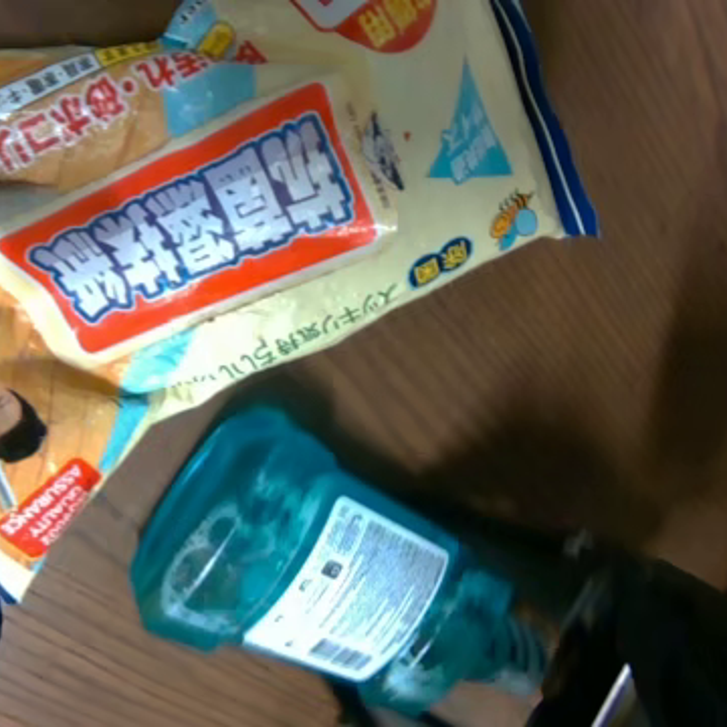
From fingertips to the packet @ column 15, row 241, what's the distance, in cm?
I estimate 10.6cm.
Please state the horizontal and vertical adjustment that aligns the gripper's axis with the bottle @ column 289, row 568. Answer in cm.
It's 0.4cm left and 7.7cm down in the gripper's frame.
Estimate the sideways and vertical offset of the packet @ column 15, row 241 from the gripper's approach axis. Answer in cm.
Move the gripper 6.6cm left and 3.1cm up.
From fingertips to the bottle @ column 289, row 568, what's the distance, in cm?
I estimate 11.6cm.
